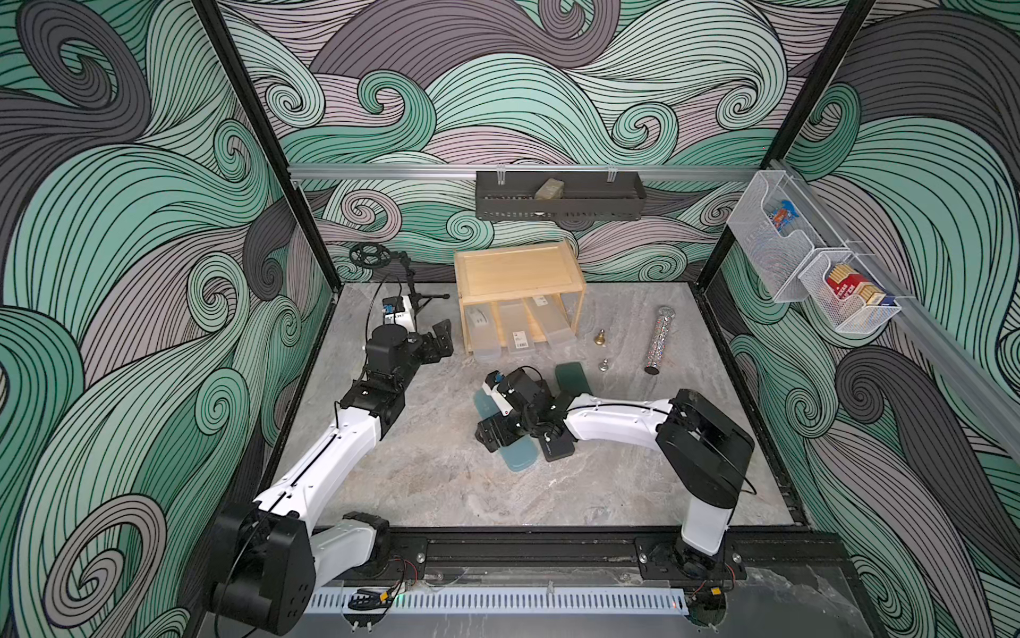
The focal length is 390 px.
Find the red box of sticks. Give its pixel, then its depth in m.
(844, 281), 0.676 m
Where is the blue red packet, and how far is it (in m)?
(782, 216), 0.854 m
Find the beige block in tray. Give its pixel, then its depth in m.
(551, 189), 0.928 m
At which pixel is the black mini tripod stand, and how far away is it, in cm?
(367, 254), 95.0 cm
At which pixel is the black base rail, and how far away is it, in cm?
(770, 554), 76.1 cm
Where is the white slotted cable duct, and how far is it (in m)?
(670, 601), 0.708 m
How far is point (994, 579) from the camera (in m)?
0.54
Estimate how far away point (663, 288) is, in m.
1.23
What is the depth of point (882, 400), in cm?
69.4
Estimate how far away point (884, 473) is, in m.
0.69
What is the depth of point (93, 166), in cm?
53.4
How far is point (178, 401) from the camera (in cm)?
67.0
